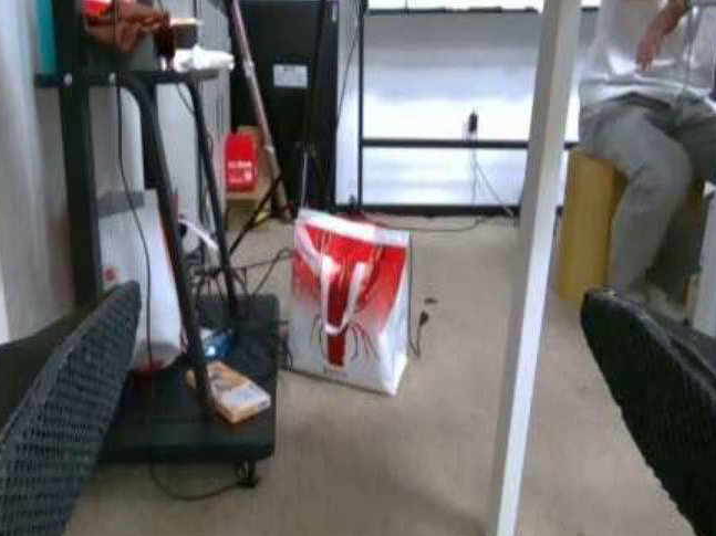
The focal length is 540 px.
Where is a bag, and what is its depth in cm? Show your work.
Pixel: (350, 314)
Edge pixels: (291, 298), (409, 305)
Size in pixels = √((409 - 291)² + (305 - 298)²) = 118 px
Real size ≈ 29.5 cm
Depth = focal length × real size / size in pixels = 540 × 29.5 / 118 = 135.0 cm
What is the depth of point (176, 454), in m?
0.996
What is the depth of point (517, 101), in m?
2.871
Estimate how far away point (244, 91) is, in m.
2.782
